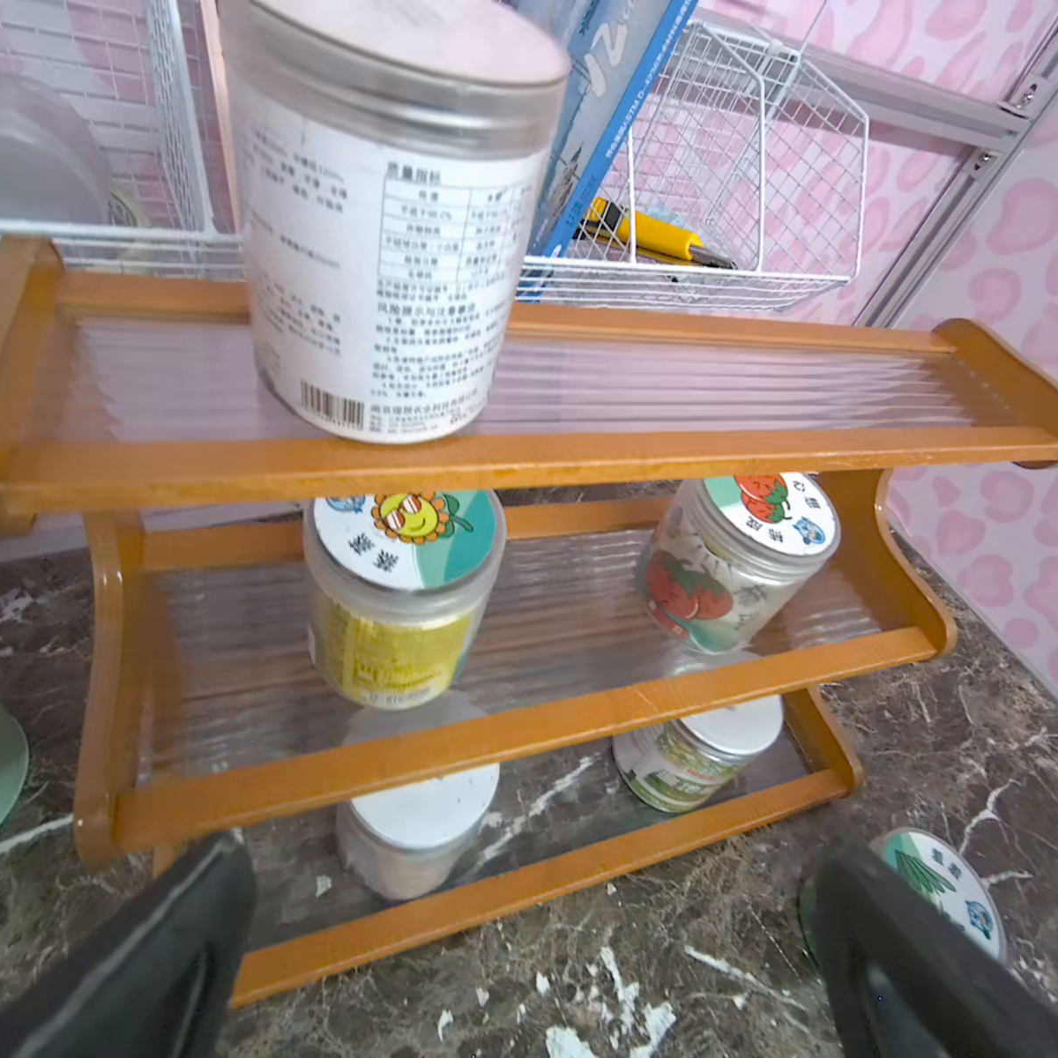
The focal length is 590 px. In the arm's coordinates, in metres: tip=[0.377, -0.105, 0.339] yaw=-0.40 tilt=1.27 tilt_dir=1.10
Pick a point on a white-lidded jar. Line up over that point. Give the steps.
White-lidded jar: at (391, 100)
Going straight down, the gripper lands: below the picture
Error right in the picture: about -0.044 m
Error up in the picture: about 0.114 m
Picture right, in the arm's axes = (cos(yaw), sin(yaw)) = (cos(-0.40), sin(-0.40)) = (0.921, -0.389)
Picture up, in the arm's axes = (-sin(yaw), cos(yaw)) = (0.389, 0.921)
Move = error right * picture right + error up * picture up = -0.044 * (0.921, -0.389) + 0.114 * (0.389, 0.921) = (0.004, 0.122) m
Target = tip + move = (0.377, -0.105) + (0.004, 0.122) = (0.381, 0.017) m
Length of the move = sqrt(0.004^2 + 0.122^2) = 0.122 m
Lined up already (within 0.02 m)? 0.122 >= 0.02, so no
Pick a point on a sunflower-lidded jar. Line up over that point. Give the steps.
Sunflower-lidded jar: at (403, 556)
Going straight down, the gripper lands: below the picture
Error right in the picture: about -0.033 m
Error up in the picture: about 0.125 m
Picture right, in the arm's axes = (cos(yaw), sin(yaw)) = (cos(-0.40), sin(-0.40)) = (0.921, -0.389)
Picture up, in the arm's axes = (-sin(yaw), cos(yaw)) = (0.389, 0.921)
Move = error right * picture right + error up * picture up = -0.033 * (0.921, -0.389) + 0.125 * (0.389, 0.921) = (0.018, 0.128) m
Target = tip + move = (0.377, -0.105) + (0.018, 0.128) = (0.395, 0.023) m
Length of the move = sqrt(0.018^2 + 0.128^2) = 0.129 m
Lined up already (within 0.02 m)? 0.129 >= 0.02, so no
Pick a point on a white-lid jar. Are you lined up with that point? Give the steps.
White-lid jar: at (680, 758)
Going straight down, the gripper lands: below the picture
Error right in the picture: about 0.152 m
Error up in the picture: about 0.142 m
Picture right, in the arm's axes = (cos(yaw), sin(yaw)) = (cos(-0.40), sin(-0.40)) = (0.921, -0.389)
Picture up, in the arm's axes = (-sin(yaw), cos(yaw)) = (0.389, 0.921)
Move = error right * picture right + error up * picture up = 0.152 * (0.921, -0.389) + 0.142 * (0.389, 0.921) = (0.195, 0.072) m
Target = tip + move = (0.377, -0.105) + (0.195, 0.072) = (0.572, -0.033) m
Length of the move = sqrt(0.195^2 + 0.072^2) = 0.208 m
Lined up (within 0.02 m)? 0.208 >= 0.02, so no
